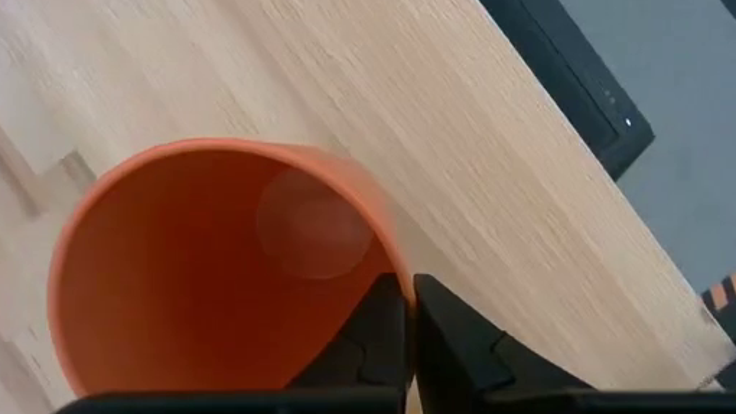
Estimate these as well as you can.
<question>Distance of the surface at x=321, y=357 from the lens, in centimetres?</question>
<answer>Around 6.7cm</answer>
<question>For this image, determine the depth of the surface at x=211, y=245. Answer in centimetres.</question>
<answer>Around 15.6cm</answer>
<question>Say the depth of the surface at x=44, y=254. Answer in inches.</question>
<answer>Around 14.7in</answer>
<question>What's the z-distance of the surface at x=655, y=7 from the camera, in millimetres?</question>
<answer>Around 1351mm</answer>
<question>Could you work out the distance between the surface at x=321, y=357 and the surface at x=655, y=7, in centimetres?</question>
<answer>Around 164.9cm</answer>
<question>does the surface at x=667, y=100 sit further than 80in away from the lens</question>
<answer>No</answer>
